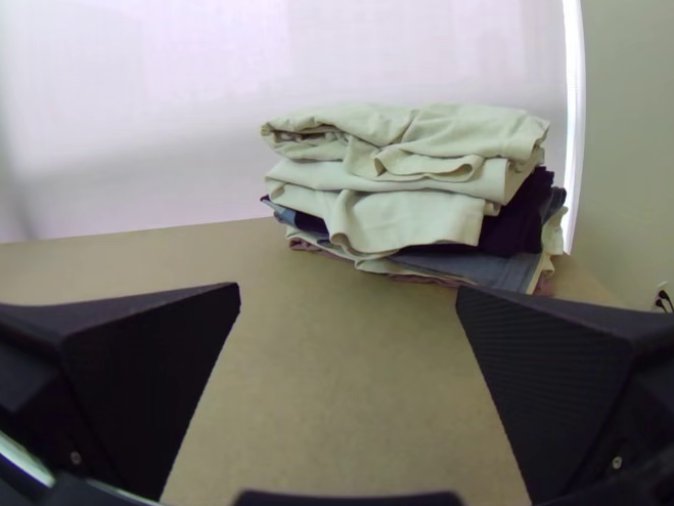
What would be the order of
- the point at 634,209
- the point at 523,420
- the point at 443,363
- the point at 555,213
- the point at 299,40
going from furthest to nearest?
the point at 634,209
the point at 299,40
the point at 555,213
the point at 443,363
the point at 523,420

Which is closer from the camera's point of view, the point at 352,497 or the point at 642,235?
the point at 352,497

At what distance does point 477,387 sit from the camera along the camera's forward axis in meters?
0.222

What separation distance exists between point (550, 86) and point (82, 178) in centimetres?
98.0

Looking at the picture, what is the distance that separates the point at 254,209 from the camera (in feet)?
2.054

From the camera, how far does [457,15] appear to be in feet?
1.581

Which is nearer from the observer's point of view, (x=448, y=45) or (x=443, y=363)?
(x=443, y=363)

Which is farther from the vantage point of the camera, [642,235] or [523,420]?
[642,235]

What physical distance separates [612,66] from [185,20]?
85.4 cm

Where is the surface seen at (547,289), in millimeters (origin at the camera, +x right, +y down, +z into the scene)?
(200, 41, 293)

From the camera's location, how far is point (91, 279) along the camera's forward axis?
0.420 metres

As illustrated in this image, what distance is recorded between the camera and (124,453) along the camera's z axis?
53 millimetres

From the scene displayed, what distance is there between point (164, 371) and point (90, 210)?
2.467ft

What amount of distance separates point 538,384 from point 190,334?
80 millimetres

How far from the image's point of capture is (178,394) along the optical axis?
73mm

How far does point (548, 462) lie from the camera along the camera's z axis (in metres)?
0.057

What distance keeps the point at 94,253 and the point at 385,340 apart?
502mm

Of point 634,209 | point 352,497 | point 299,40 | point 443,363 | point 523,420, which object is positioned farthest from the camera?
point 634,209

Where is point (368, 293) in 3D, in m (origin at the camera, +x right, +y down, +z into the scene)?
(0.031, 0.040, 0.348)

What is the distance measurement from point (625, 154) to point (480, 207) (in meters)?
0.619

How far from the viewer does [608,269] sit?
2.127 feet

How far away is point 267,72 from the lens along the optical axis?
1.722ft

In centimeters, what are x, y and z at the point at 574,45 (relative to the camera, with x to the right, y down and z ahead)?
(47.7, -39.6, 49.0)
